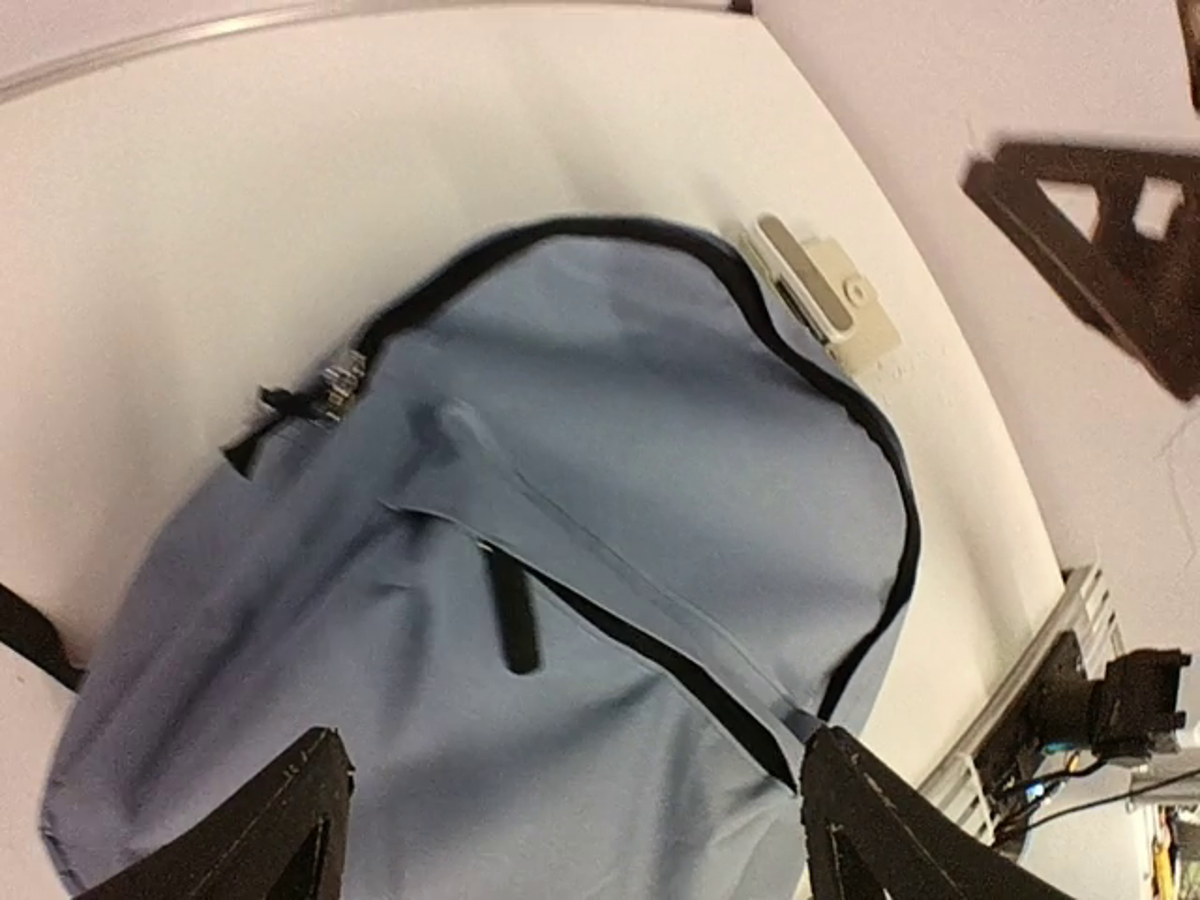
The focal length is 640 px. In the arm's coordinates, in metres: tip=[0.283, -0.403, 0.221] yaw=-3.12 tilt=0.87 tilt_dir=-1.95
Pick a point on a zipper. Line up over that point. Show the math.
Zipper: at (510, 576)
Going straight down, the gripper lands at: (452, 709)
Error right in the image: about 0.015 m
Error up in the image: about 0.041 m
Image right, in the arm's axes = (cos(yaw), sin(yaw)) = (cos(-3.12), sin(-3.12)) = (-1.000, -0.022)
Image up, in the arm's axes = (-sin(yaw), cos(yaw)) = (0.022, -1.000)
Move = error right * image right + error up * image up = 0.015 * (-1.000, -0.022) + 0.041 * (0.022, -1.000) = (-0.014, -0.041) m
New position = tip + move = (0.283, -0.403) + (-0.014, -0.041) = (0.269, -0.444) m
Distance to move = sqrt((-0.014)^2 + (-0.041)^2) = 0.043 m
Lined up before moving (within 0.02 m)? 0.043 >= 0.02, so no
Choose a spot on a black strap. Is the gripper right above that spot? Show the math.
Black strap: at (473, 263)
Going straight down, the gripper lands at: (452, 709)
Error right in the image: about 0.004 m
Error up in the image: about 0.167 m
Image right, in the arm's axes = (cos(yaw), sin(yaw)) = (cos(-3.12), sin(-3.12)) = (-1.000, -0.022)
Image up, in the arm's axes = (-sin(yaw), cos(yaw)) = (0.022, -1.000)
Move = error right * image right + error up * image up = 0.004 * (-1.000, -0.022) + 0.167 * (0.022, -1.000) = (0.000, -0.167) m
New position = tip + move = (0.283, -0.403) + (0.000, -0.167) = (0.283, -0.570) m
Distance to move = sqrt(0.000^2 + (-0.167)^2) = 0.167 m
Lined up (within 0.02 m)? 0.167 >= 0.02, so no
